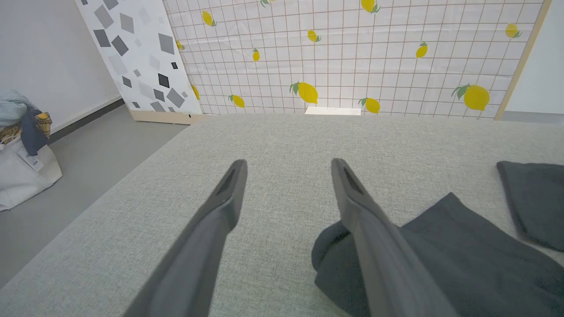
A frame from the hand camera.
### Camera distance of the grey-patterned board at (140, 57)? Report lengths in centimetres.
108.6 cm

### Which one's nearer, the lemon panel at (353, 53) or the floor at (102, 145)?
The lemon panel

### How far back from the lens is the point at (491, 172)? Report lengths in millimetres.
223 mm

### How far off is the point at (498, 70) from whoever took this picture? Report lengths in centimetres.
66.8 cm

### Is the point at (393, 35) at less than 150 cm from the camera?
Yep

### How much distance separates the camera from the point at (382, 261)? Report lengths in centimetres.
6.4 cm

